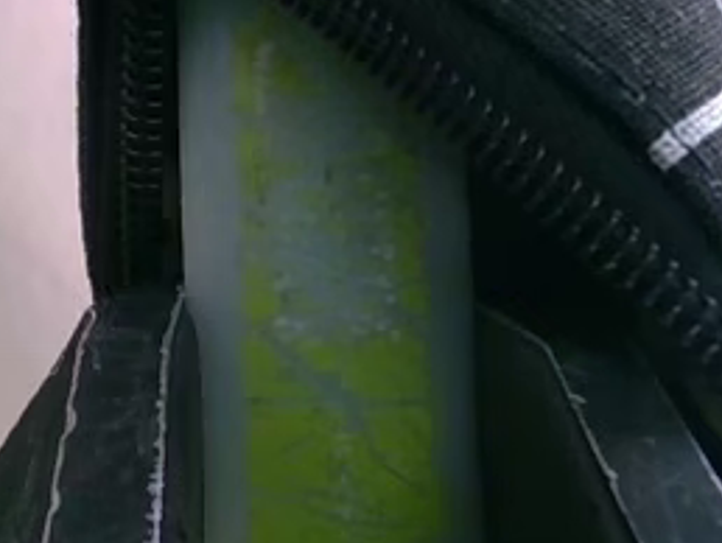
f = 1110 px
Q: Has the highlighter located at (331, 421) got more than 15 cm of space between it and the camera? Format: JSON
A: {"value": false}
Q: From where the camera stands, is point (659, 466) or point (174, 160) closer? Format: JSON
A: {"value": "point (659, 466)"}
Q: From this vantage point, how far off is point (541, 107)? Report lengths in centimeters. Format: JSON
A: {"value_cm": 8.1}
